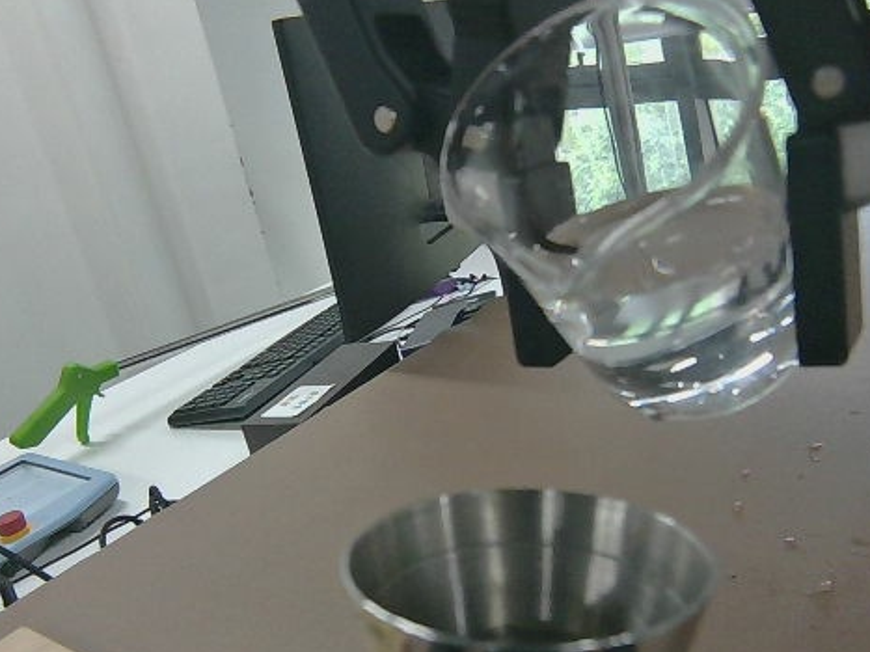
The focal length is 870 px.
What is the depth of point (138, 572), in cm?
60.8
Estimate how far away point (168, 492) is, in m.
0.953
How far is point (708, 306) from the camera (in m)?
0.133
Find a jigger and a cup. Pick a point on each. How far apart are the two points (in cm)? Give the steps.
Jigger: pixel (533, 615), depth ≈ 14.3 cm
Cup: pixel (611, 164), depth ≈ 12.6 cm
Difference in the image plane ≈ 7.1 cm
Depth difference = 14.3 - 12.6 = 1.7 cm
Total distance = sqrt(difference in the image plane^2 + depth difference^2) = sqrt(7.1^2 + 1.7^2) = 7.3 cm
